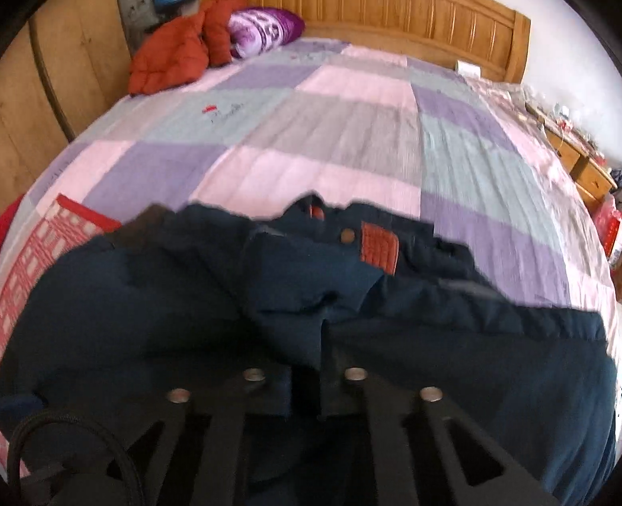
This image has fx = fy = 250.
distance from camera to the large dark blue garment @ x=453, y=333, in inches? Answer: about 6.0 inches
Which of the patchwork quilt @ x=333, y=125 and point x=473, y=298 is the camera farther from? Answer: the patchwork quilt @ x=333, y=125
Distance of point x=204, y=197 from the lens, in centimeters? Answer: about 31.4 centimeters
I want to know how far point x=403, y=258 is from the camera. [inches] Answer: about 8.3 inches
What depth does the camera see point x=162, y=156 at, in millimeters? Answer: about 389 millimeters
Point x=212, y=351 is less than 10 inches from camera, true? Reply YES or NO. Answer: YES
